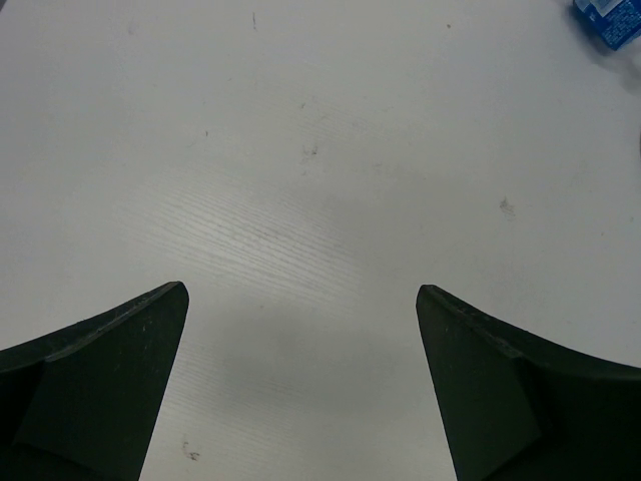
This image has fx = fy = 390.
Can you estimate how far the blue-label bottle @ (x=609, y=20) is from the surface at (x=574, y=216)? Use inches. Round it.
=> Approx. 8 inches.
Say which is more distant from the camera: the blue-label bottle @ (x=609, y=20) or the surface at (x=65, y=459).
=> The blue-label bottle @ (x=609, y=20).
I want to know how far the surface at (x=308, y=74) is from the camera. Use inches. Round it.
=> Approx. 14 inches.
